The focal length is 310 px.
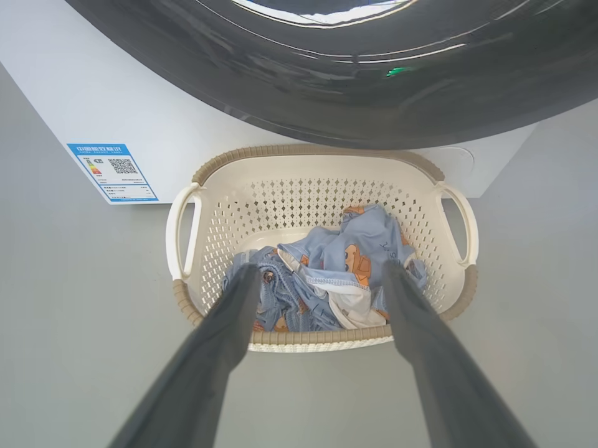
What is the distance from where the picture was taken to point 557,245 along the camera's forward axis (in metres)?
0.437

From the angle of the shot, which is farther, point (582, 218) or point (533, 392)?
point (582, 218)

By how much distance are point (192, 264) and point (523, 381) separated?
0.386 meters

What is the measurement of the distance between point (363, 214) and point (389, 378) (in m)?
0.199

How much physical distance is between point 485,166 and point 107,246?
1.741ft

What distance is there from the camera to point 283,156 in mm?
366

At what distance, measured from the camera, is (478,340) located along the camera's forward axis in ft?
1.180

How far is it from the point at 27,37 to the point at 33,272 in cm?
29.0

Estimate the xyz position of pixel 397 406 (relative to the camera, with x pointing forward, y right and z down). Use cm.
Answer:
(32.5, 10.5, 19.6)

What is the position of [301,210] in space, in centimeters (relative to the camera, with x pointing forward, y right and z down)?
(43.2, 0.3, -1.8)

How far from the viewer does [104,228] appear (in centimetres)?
45.4

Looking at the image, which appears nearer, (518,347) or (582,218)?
(518,347)

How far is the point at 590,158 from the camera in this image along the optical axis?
0.555m

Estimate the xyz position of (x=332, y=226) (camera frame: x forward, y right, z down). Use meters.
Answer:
(0.451, 0.049, 0.005)

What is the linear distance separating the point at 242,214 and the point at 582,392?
0.461m

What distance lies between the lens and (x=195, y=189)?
321 millimetres

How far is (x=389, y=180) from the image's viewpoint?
388 mm

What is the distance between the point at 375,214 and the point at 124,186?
1.075 feet

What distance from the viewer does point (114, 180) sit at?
16.02 inches

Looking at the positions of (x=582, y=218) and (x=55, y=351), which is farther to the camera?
(x=582, y=218)

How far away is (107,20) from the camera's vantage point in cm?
22.5
